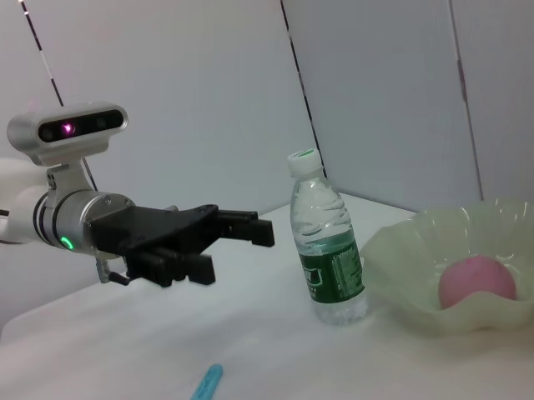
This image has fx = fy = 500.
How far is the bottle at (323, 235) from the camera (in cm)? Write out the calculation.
Physical span ≈ 17.7 cm
Edge pixels: (303, 150), (345, 323)
Apparent span = √((345 - 303)² + (323 - 150)²) = 178 px
Distance from the camera = focal length × physical span / apparent span = 500 × 17.7 / 178 = 49.7 cm
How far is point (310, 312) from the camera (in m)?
0.55
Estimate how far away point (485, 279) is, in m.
0.44
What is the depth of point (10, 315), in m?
0.79
